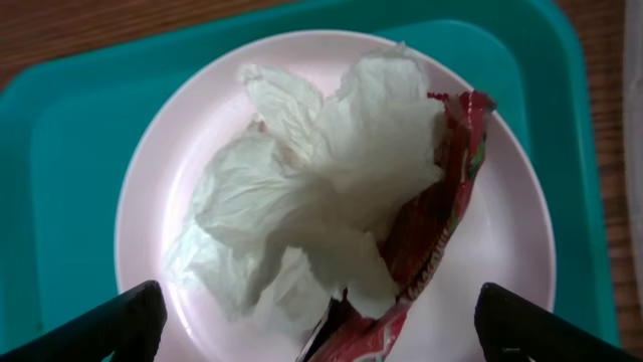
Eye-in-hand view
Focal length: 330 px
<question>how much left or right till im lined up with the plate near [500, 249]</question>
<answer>Best guess: 7.4 centimeters to the right.</answer>
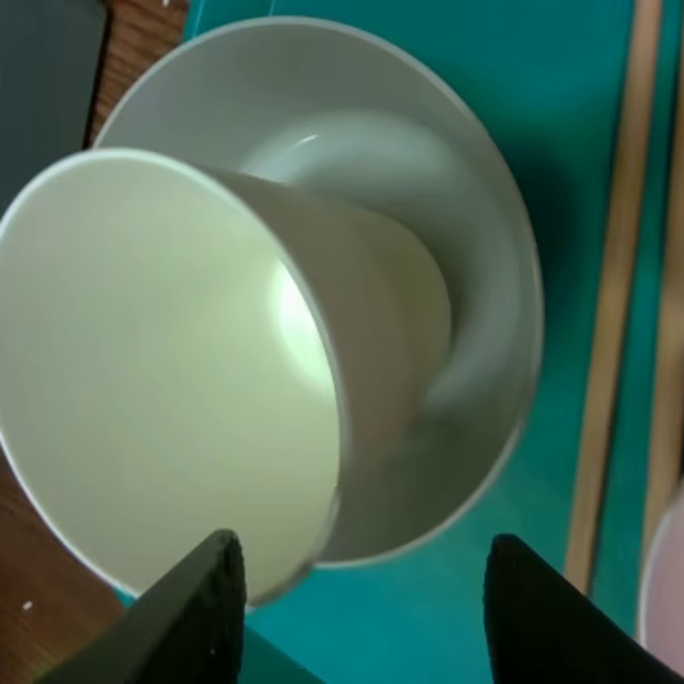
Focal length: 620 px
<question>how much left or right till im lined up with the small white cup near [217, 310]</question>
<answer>Best guess: 3.4 centimeters to the left.</answer>
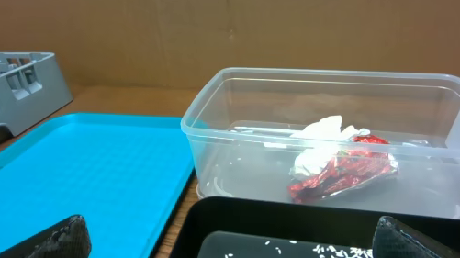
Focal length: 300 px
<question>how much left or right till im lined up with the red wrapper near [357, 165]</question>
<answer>Best guess: 11.5 centimeters to the right.</answer>
